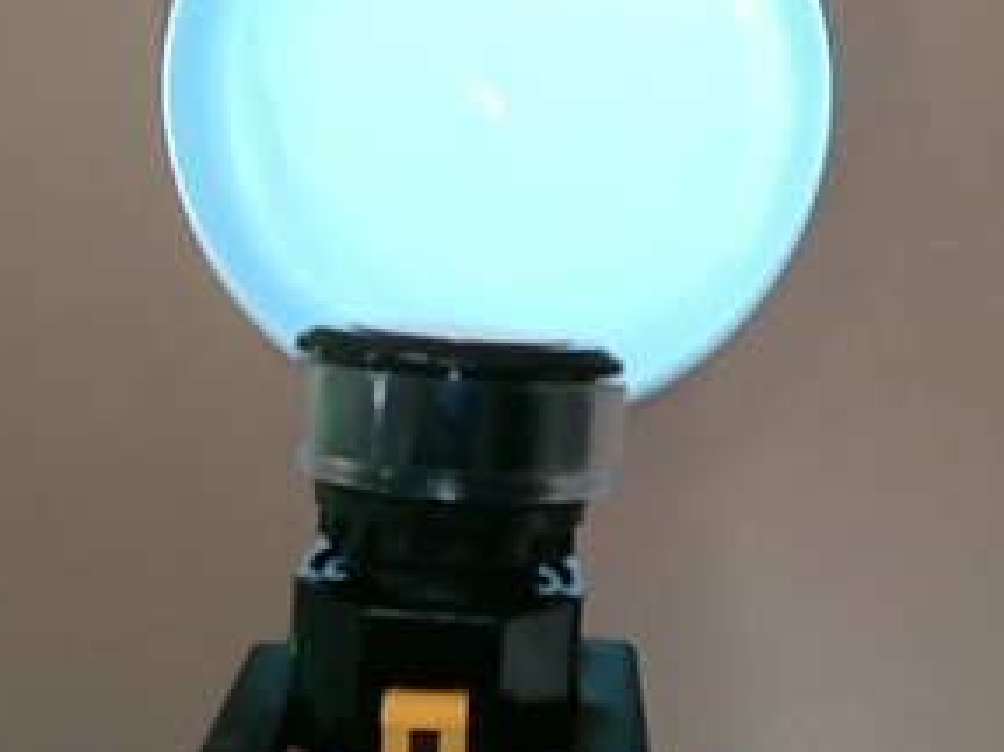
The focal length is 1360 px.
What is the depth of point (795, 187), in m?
0.383
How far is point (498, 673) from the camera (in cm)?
12.3
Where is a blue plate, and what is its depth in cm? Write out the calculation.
Location: (498, 68)
Edge pixels: (173, 18), (825, 103)
Size in pixels = √((825 - 173)² + (103 - 18)²) = 658 px
Physical size ≈ 18.3 cm
Distance from the camera = focal length · physical size / size in pixels = 1360 · 18.3 / 658 = 37.8 cm
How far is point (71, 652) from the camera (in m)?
0.412
